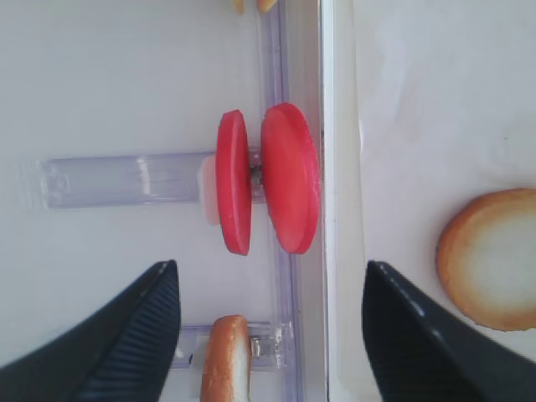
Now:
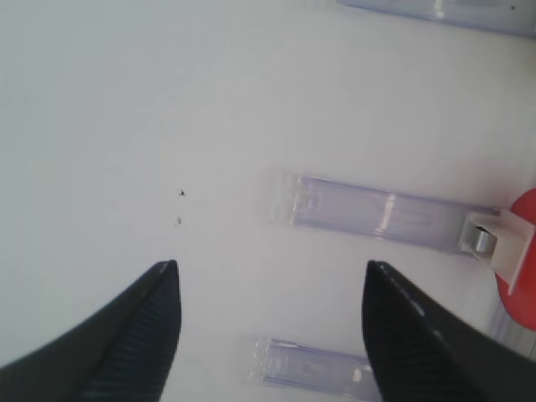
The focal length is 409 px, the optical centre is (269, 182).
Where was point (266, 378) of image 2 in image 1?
hidden
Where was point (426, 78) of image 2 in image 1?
[125, 35]
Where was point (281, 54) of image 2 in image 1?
out of view
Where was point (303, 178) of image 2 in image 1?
[43, 163]
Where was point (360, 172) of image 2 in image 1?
[97, 142]
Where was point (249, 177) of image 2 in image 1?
out of view
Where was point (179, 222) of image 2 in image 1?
out of view
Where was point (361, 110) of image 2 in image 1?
[76, 81]
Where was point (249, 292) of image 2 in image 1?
[34, 287]
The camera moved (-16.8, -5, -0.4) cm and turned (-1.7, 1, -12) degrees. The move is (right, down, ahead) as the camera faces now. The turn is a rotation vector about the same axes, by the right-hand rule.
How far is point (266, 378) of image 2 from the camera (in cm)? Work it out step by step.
Match in image 1: hidden, so can't triangulate
Depth ~ 31.1 cm
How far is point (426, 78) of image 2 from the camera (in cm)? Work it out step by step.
Match in image 1: (125, 35)
Lens distortion: small
With the camera's turn undone = (125, 35) rotated by (1.7, -1, 12) degrees = (151, -8)
Parallax in x = 151 - 426 = -275 px
Pixels from centre = 151 - 269 = -118 px
Depth = (focal length * move right - pixels from centre * move ahead) / parallax = (409 * (-16.8) - (-118) * (-0.4)) / (-275) = (-6871.2 - 47.2) / (-275) = -6918.4 / (-275) = 25.2 cm
